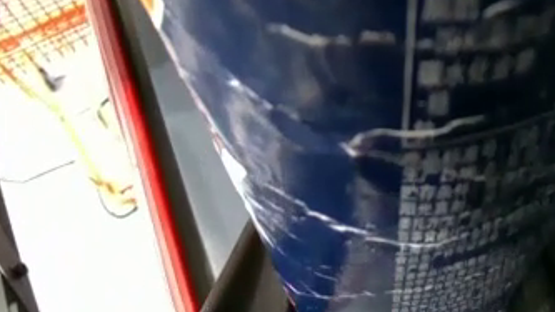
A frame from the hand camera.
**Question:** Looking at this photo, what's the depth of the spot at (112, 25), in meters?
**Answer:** About 0.291 meters.

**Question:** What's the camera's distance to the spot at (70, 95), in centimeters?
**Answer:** About 153.9 centimeters.

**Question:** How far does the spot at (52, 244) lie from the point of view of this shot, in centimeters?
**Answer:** About 132.9 centimeters.

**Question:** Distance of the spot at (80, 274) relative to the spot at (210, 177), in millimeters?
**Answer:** About 1136 millimeters.

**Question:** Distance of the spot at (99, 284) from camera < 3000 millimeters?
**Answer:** Yes.

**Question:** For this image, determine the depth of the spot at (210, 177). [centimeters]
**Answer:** About 23.1 centimeters.

